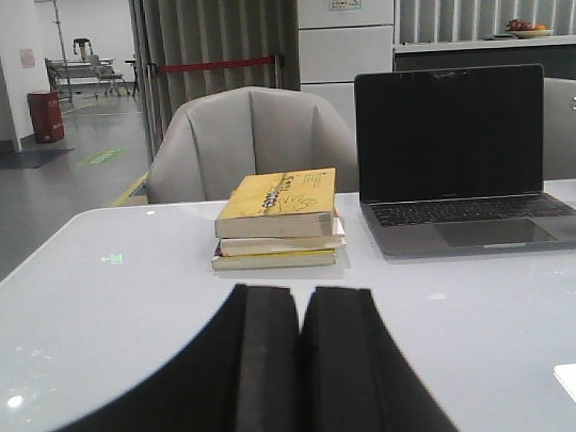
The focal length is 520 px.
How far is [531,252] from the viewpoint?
0.643m

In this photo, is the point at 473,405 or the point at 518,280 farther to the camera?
the point at 518,280

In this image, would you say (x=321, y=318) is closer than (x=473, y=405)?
Yes

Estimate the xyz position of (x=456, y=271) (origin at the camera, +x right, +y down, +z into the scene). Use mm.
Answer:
(196, 65, 608)

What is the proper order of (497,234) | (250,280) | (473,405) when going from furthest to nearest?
1. (497,234)
2. (250,280)
3. (473,405)

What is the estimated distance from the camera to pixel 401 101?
81.5 centimetres

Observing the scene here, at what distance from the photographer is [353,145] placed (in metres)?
1.117

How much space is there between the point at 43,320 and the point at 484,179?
0.658 m

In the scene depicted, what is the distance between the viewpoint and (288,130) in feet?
3.900

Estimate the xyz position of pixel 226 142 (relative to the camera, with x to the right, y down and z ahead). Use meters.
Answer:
(-0.139, -0.167, 1.184)

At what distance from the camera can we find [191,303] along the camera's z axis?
581 mm

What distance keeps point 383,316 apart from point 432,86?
437mm

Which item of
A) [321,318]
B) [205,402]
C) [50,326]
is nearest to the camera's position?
[205,402]

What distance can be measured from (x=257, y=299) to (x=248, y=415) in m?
0.037

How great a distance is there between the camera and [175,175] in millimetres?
1105

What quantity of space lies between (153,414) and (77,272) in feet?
2.167

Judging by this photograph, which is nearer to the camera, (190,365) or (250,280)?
(190,365)

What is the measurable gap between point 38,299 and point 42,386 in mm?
187

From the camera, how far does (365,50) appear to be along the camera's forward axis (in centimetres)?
321.2

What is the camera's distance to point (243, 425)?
0.247ft

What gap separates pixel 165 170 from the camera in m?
1.092

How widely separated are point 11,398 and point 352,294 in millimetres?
432

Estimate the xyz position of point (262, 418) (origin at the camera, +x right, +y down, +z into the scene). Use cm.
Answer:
(-0.4, 2.9, 7.7)
